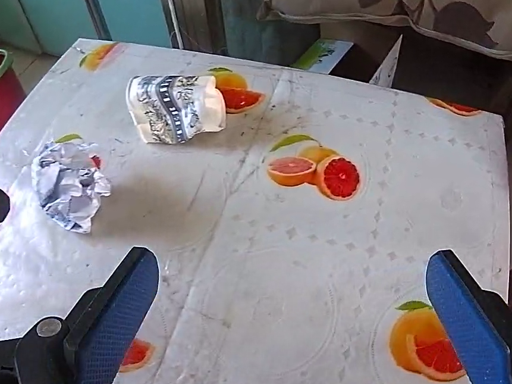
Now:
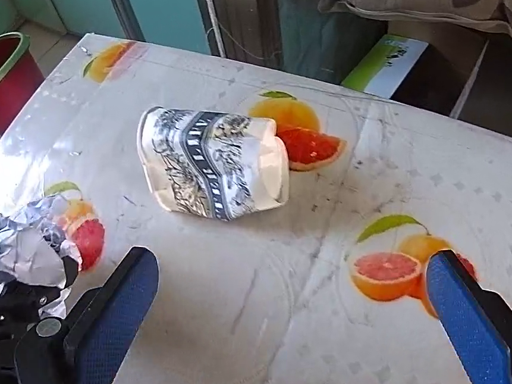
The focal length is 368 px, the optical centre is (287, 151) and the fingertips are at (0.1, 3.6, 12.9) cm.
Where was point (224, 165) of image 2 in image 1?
[183, 101]
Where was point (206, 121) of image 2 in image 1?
[171, 78]
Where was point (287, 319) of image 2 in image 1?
[224, 200]
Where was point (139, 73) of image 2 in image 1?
[123, 62]
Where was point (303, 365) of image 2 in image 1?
[236, 227]
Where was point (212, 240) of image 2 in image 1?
[175, 157]
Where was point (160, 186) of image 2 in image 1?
[141, 121]
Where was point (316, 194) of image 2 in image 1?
[243, 125]
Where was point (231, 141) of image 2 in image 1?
[186, 87]
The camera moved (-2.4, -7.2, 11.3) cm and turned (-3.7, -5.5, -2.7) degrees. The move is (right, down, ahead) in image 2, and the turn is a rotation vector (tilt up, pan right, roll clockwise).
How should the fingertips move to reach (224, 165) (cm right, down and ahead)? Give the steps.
Match in image 1: (183, 101)
Lens distortion: small
Corrected for the turn = (183, 101) rotated by (3.7, 5.5, 2.7) degrees = (222, 74)
Disparity in y = 74 − 165 = -91 px
Pixels from centre = 74 − 151 = -77 px
Depth = (focal length × move down − pixels from centre × move ahead) / disparity = (368 × (-7.2) − (-77) × 11.3) / (-91) = (-2649.6 − (-870.1)) / (-91) = -1779.5 / (-91) = 19.6 cm
Right of the camera = (x − centre x) × depth / focal length = (224 − 287) × 19.6 / 368 = -3.4 cm
Down from the camera = (y − centre y) × depth / focal length = (165 − 151) × 19.6 / 368 = 0.7 cm
From the fingertips = (right, down, depth) − fingertips = (-3.4, 0.7, 19.6) − (0.1, 3.6, 12.9) = (-3.5, -2.9, 6.7) cm
If I closed now, would that point be between the fingertips? no
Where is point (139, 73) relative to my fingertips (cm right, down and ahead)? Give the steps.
Match in image 1: (123, 62)
Lens distortion: too large to triangulate
Estimated depth ≈ 29.4 cm
Right of the camera ≈ -12.7 cm
Down from the camera ≈ -6.7 cm
From the fingertips = (right, down, depth) − fingertips = (-12.7, -6.7, 29.4) − (0.1, 3.6, 12.9) = (-12.8, -10.3, 16.5) cm
If I closed now, would that point be between the fingertips? no
